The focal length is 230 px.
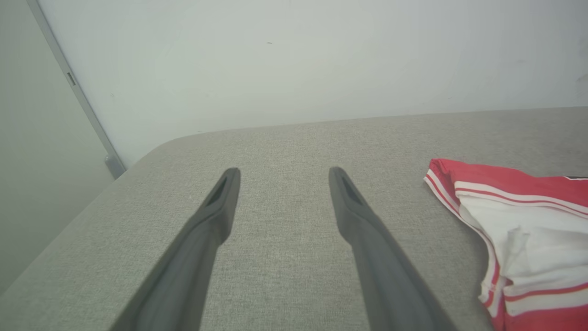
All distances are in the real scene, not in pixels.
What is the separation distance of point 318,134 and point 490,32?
0.531 metres

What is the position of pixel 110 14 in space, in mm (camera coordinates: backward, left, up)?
(-569, 487, 381)

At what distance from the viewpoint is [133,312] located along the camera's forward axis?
1.91 inches

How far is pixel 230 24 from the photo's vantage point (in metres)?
0.569

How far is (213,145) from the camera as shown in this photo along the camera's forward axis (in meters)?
0.459

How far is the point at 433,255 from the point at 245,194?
0.221 m

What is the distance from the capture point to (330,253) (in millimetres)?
219

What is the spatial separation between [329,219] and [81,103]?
0.871 m

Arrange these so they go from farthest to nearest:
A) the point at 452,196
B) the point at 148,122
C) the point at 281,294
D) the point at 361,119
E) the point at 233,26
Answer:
1. the point at 148,122
2. the point at 233,26
3. the point at 361,119
4. the point at 452,196
5. the point at 281,294

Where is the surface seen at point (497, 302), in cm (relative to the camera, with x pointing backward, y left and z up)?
(-15.2, -14.7, -10.4)

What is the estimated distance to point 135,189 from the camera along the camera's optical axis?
36.3cm

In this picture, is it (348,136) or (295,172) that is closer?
(295,172)

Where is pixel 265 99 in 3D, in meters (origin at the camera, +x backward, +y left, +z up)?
(-0.665, 0.083, 0.173)

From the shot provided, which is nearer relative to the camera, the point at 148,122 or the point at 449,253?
the point at 449,253

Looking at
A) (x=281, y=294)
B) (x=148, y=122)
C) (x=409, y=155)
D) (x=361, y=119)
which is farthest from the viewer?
(x=148, y=122)

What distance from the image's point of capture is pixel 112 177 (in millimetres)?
807

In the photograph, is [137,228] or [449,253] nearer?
[449,253]

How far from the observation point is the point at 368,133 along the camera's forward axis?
0.416m

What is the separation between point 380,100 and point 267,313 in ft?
1.996

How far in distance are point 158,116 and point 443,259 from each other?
812 millimetres

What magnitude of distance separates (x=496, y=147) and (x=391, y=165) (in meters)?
0.169

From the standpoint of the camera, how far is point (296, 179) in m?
0.315

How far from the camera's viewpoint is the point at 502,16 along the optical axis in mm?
518
